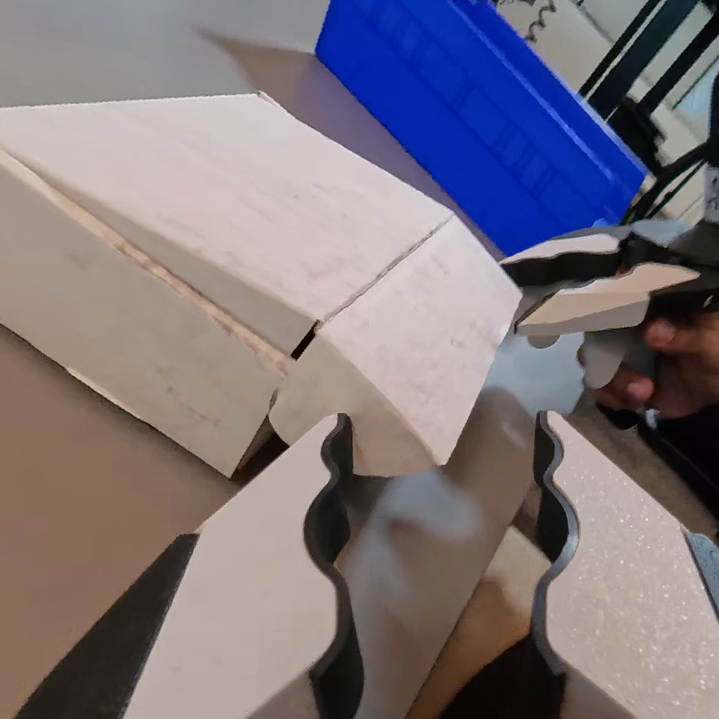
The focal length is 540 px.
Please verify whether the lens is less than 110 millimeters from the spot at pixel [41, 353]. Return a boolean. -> false
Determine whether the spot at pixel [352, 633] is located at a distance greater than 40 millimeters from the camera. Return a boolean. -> true
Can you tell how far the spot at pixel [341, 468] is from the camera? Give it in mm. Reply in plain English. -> I'd say 109 millimeters.
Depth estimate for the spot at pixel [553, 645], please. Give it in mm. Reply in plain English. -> Somewhere near 63 millimeters.
